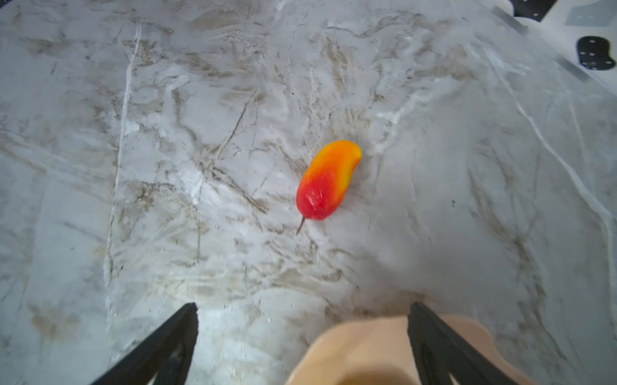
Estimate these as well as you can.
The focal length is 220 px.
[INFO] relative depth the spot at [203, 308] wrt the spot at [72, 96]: -4.5cm.
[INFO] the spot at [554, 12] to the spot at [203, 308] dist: 52.4cm.
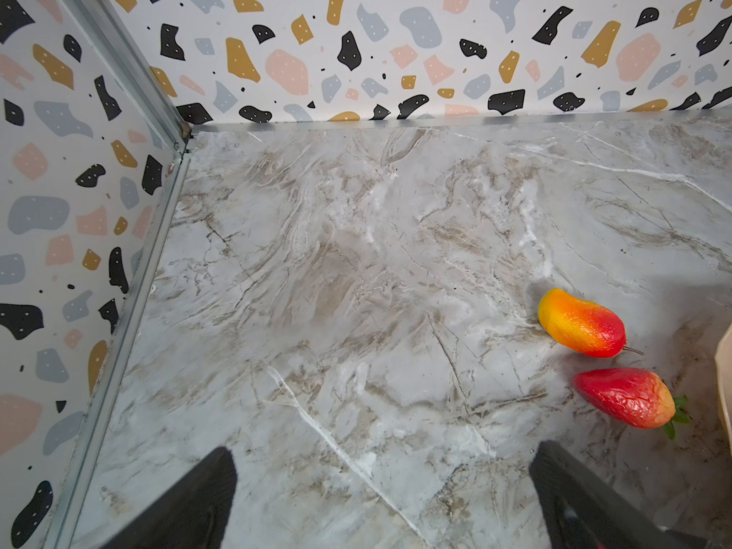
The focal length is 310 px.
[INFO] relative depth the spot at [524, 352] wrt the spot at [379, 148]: -14.6cm.
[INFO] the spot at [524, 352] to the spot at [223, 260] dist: 36.3cm.
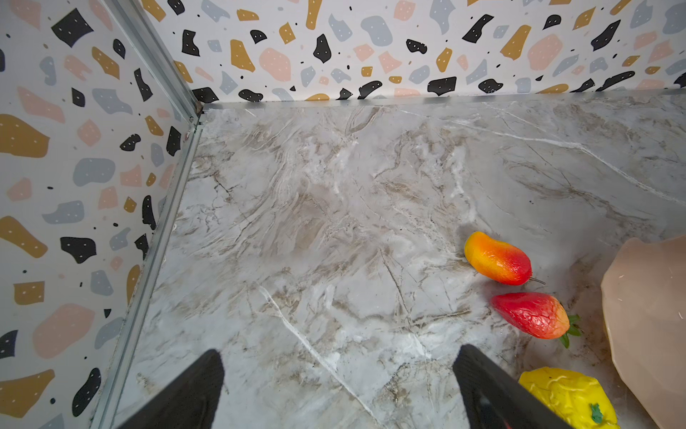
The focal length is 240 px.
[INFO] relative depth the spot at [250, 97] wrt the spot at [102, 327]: 17.3cm.
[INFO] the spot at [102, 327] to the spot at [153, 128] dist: 31.5cm.
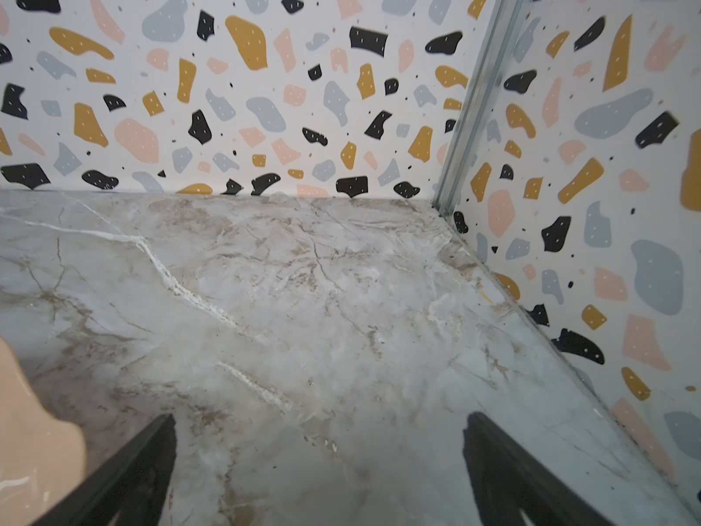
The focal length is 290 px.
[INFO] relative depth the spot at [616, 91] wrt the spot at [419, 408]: 8.1cm.
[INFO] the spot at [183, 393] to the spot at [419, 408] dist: 17.3cm.
